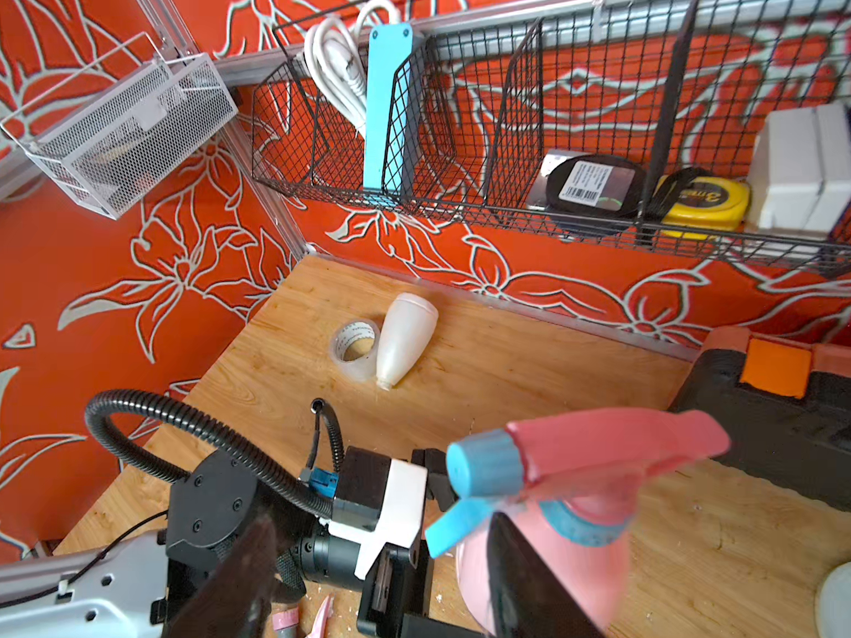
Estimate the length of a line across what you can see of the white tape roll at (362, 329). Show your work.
True size ≈ 10.1 cm
Edges: (350, 378), (356, 320)
Size in the image = √((356 − 350)² + (378 − 320)²) = 58 px
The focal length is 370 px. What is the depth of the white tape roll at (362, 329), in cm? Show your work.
Distance = focal length × true size ÷ size in the image = 370 × 10.1 ÷ 58 = 64.4 cm
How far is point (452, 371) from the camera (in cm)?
59.4
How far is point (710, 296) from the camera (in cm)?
44.9
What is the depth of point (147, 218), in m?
0.67
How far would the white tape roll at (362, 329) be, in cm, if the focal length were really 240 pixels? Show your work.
Distance = focal length × true size ÷ size in the image = 240 × 10.1 ÷ 58 = 41.8 cm
